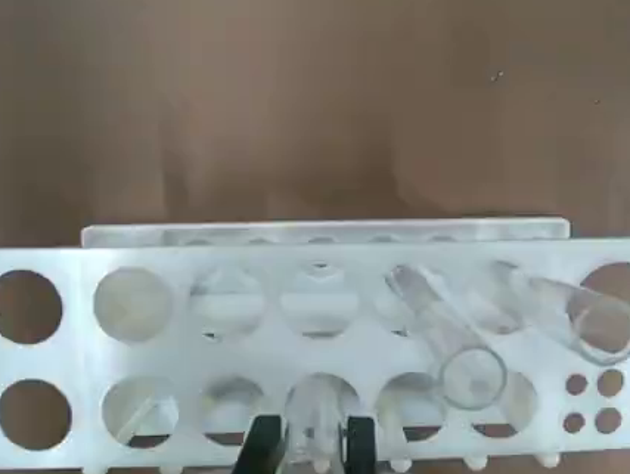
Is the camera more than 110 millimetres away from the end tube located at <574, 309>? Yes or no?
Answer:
Yes
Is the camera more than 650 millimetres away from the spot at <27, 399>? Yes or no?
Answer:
No
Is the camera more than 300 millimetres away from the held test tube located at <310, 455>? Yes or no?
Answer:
No
